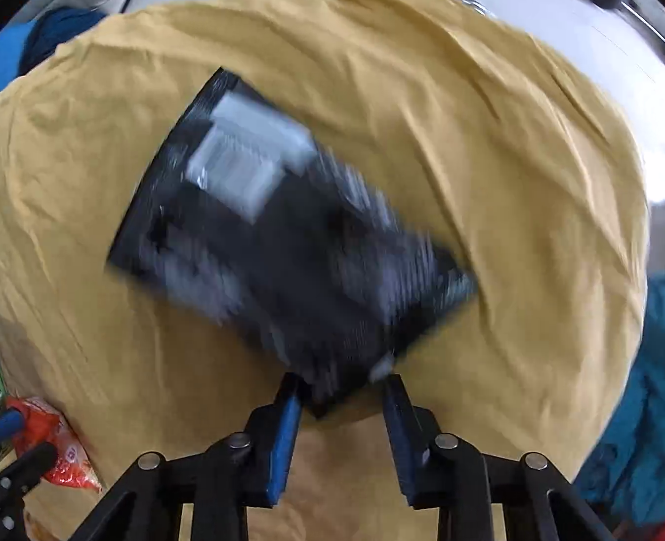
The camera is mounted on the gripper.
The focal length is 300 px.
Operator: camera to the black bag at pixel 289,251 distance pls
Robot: From the lens, the black bag at pixel 289,251 is about 9.1 centimetres away.
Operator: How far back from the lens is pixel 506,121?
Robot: From the lens, pixel 506,121 is about 9.0 centimetres away.
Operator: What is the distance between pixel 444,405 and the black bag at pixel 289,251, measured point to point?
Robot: The actual distance between pixel 444,405 and the black bag at pixel 289,251 is close to 8.0 centimetres.
